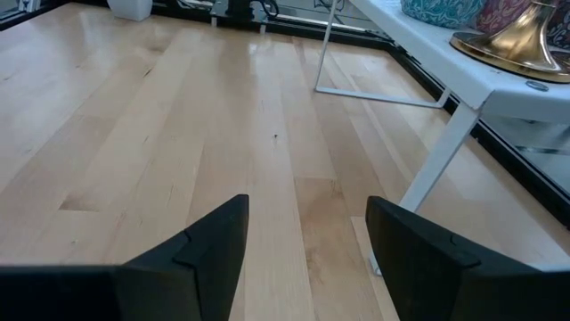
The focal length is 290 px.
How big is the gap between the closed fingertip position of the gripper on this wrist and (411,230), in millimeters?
40

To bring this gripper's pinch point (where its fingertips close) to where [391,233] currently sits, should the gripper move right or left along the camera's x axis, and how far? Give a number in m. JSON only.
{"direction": "right", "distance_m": 0.021}

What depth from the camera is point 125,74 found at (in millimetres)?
392

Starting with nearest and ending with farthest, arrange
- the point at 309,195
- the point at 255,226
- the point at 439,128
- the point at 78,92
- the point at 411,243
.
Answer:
the point at 411,243
the point at 255,226
the point at 309,195
the point at 78,92
the point at 439,128

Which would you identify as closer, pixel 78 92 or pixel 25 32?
pixel 78 92

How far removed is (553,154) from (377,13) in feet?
1.054

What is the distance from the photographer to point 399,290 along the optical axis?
83mm

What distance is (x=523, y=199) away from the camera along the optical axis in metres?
0.326

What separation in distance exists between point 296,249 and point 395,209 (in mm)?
146

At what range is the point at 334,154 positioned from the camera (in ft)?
1.082

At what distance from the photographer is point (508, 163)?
1.201 ft

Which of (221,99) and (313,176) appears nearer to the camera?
(313,176)

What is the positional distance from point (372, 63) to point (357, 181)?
0.396 m

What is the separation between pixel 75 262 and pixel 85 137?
0.465 feet

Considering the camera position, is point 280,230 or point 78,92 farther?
point 78,92

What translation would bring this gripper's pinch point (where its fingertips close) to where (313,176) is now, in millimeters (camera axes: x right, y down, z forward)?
(19, -1, 185)

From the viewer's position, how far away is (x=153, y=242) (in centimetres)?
20.8

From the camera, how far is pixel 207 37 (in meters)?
0.557

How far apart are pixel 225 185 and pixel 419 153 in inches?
9.67

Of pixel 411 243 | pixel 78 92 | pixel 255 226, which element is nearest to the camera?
pixel 411 243

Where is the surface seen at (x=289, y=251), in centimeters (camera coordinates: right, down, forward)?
(0.3, 7.0, 22.1)

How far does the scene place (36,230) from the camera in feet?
0.653

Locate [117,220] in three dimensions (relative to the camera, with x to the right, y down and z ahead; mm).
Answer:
(-126, 46, 216)

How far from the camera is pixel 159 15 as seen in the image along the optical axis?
2.022 feet

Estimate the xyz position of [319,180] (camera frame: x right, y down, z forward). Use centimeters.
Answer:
(3.5, 2.1, 29.1)

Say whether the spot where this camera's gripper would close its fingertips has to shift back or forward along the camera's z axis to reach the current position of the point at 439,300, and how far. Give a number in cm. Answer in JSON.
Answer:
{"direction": "back", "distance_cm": 4.4}

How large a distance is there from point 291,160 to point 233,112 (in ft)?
0.352
